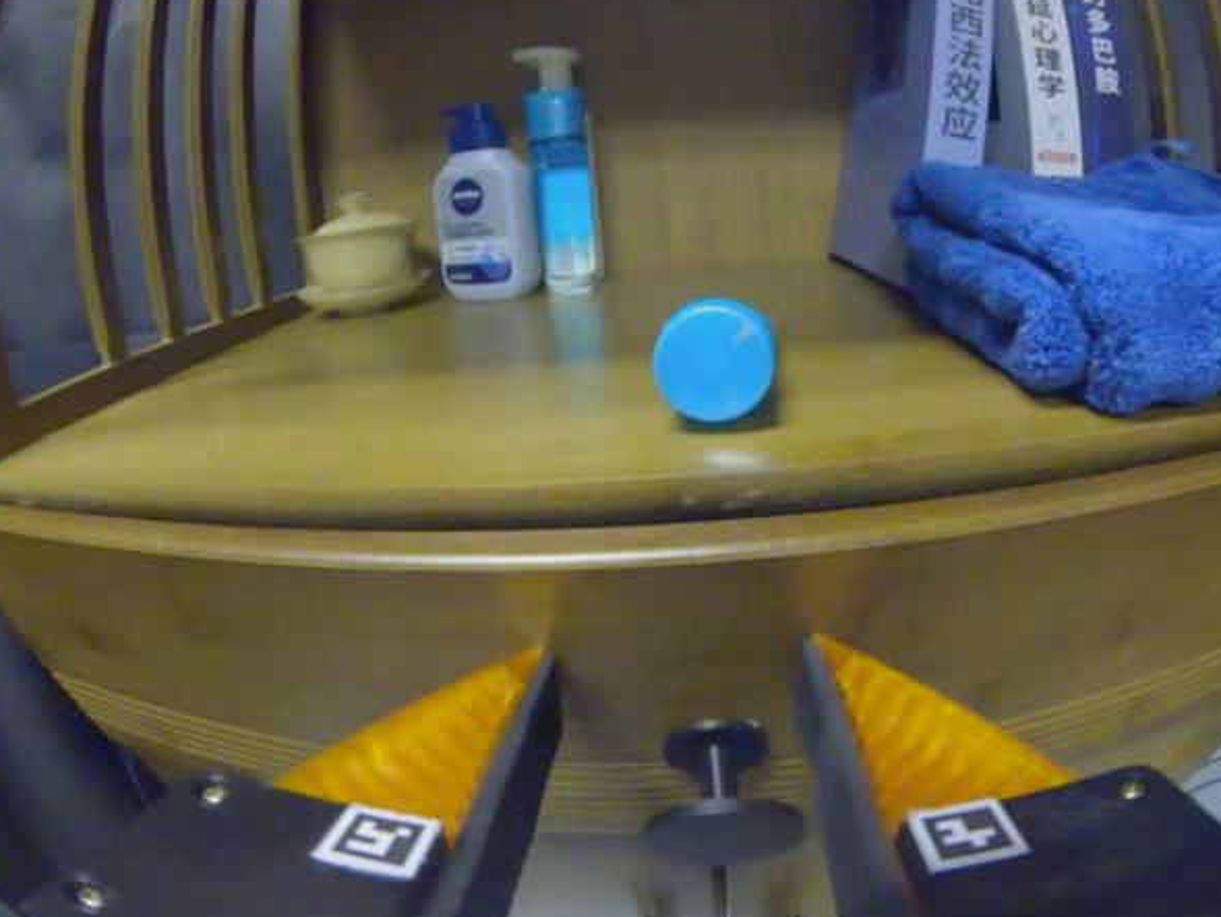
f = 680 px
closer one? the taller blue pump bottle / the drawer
drawer
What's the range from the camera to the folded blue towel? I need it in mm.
147
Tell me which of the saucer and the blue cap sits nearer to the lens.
blue cap
